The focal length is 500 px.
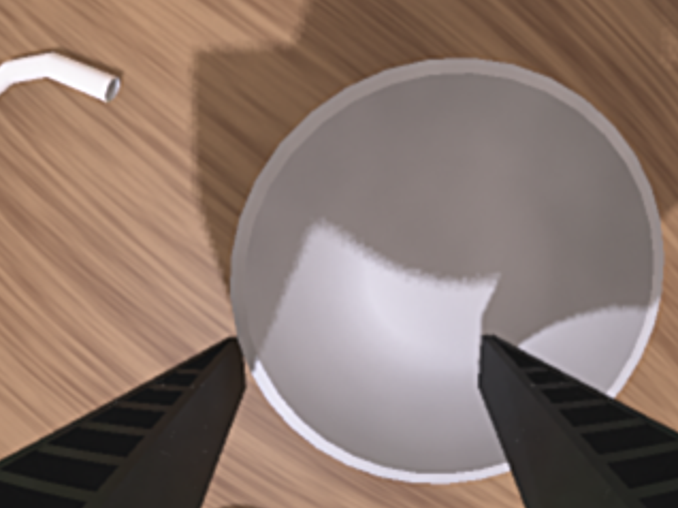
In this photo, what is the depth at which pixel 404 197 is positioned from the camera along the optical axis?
119 millimetres

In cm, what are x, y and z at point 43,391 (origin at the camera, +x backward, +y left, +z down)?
(-14.2, 9.8, 4.6)

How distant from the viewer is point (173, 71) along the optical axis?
0.117 meters

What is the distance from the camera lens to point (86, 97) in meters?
0.120

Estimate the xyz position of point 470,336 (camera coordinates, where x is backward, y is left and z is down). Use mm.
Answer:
(-126, -34, 21)

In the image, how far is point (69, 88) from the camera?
11.9 centimetres

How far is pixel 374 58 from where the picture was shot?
0.377 feet

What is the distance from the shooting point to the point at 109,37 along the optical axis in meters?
0.116

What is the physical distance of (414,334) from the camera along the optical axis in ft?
0.415

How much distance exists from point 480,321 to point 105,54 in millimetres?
122

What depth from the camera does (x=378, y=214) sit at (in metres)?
0.120
